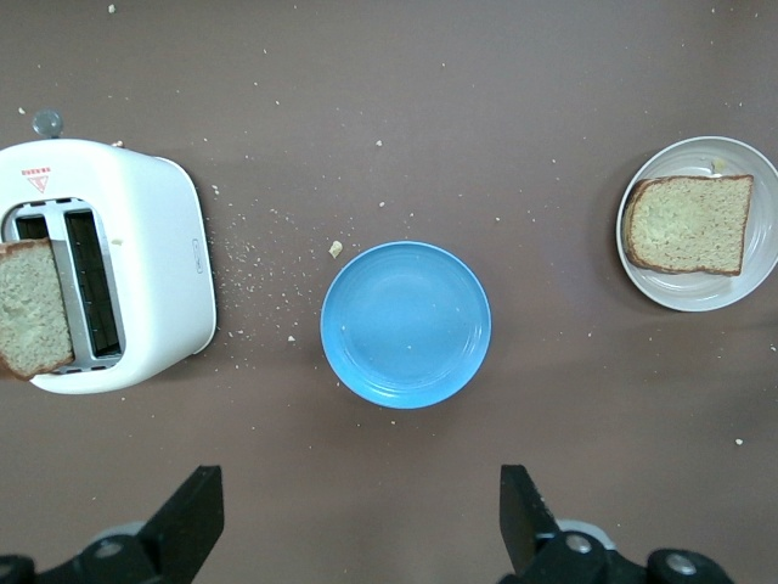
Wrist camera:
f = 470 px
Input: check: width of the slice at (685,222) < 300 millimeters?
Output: Yes
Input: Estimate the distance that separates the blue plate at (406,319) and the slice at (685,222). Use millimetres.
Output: Best guess: 337 millimeters.
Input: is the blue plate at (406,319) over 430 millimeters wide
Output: No
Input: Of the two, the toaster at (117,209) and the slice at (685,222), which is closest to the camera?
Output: The toaster.
